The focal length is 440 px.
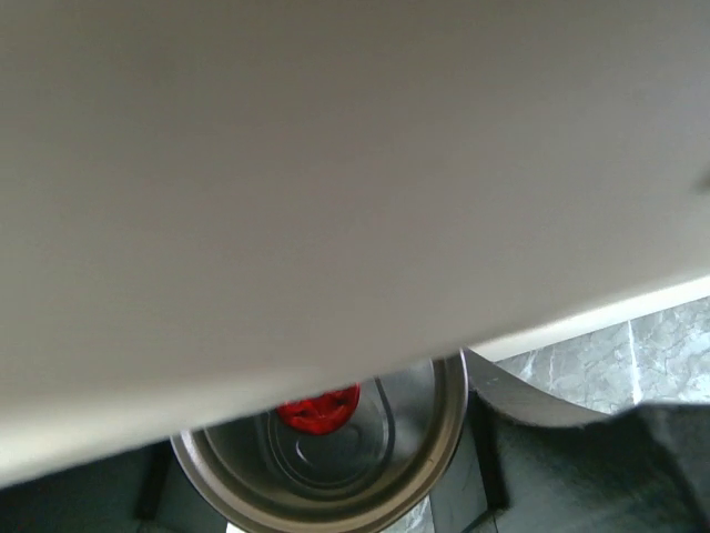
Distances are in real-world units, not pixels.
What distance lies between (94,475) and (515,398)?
0.221 feet

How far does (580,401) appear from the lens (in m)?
0.229

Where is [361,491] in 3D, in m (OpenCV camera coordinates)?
(0.001, 0.036, 0.069)

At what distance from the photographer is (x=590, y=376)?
0.766 ft

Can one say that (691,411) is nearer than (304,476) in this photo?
Yes

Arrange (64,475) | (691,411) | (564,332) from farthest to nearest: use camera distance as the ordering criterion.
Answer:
1. (564,332)
2. (64,475)
3. (691,411)

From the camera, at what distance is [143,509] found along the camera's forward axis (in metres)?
0.071

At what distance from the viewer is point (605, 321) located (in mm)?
236

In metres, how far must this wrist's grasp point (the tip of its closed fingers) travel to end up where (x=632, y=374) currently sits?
0.184

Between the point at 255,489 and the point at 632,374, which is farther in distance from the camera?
the point at 632,374

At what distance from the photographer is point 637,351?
0.238 m

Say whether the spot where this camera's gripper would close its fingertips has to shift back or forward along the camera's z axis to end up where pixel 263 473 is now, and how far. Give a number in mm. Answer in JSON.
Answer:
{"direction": "back", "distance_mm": 79}

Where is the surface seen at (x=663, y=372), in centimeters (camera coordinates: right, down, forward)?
(16.9, 5.6, 23.4)

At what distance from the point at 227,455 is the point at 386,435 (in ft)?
0.088

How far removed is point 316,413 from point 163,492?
3.2 centimetres

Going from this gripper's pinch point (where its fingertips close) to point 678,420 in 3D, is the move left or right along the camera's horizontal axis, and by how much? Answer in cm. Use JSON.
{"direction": "right", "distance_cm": 3.1}

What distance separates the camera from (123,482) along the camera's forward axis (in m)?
0.063

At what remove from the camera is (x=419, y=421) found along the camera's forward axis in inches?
2.98

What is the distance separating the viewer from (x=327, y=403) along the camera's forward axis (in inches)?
2.81

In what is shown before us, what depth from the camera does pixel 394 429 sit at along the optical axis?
2.89 inches

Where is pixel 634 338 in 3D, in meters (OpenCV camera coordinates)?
(0.157, 0.038, 0.240)

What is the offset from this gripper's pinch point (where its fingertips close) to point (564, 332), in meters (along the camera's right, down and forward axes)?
(0.120, 0.017, 0.085)

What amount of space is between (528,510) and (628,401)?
0.703 ft

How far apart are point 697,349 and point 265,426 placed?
0.265 m

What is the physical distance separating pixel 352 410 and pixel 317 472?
1.1 cm

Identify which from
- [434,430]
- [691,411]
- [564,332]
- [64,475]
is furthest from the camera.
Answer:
[564,332]
